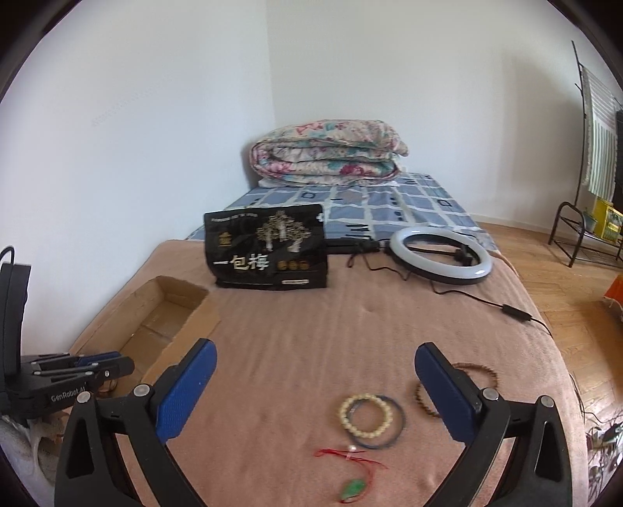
> Does the black snack bag fit in 300 mm of space side to side? (yes/no)
Yes
> Next, the distance between the cardboard box located at (167, 314) and the blanket located at (325, 152). Measure in mm. Reply in plain English.
Just about 950 mm.
> Between the black snack bag and the blanket located at (325, 152), which is at greater depth? Reply in plain English.
The blanket sits farther back.
